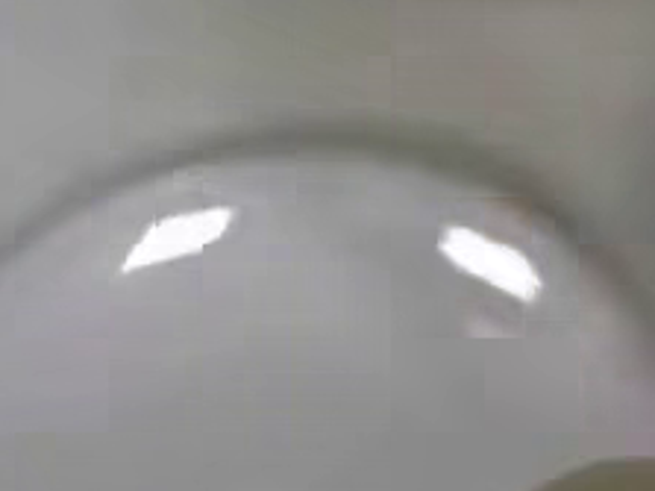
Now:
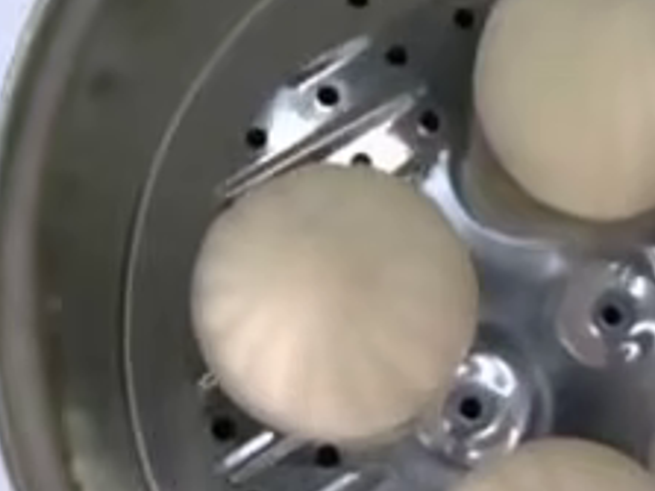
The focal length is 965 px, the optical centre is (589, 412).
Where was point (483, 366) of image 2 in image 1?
out of view
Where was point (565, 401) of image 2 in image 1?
out of view
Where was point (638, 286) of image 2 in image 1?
out of view
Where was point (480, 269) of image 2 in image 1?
out of view
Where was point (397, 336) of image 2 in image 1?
out of view
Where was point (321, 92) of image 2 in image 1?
out of view
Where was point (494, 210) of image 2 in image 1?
out of view
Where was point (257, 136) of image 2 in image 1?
out of view
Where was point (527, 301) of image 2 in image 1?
out of view
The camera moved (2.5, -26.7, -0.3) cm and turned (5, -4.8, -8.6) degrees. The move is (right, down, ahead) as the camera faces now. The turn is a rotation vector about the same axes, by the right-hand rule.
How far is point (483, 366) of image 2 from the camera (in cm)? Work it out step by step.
Same point in image 1: out of view, so can't triangulate
Depth by eye ≈ 28.9 cm
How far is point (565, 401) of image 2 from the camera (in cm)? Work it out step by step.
Same point in image 1: out of view, so can't triangulate
Depth by eye ≈ 29.1 cm
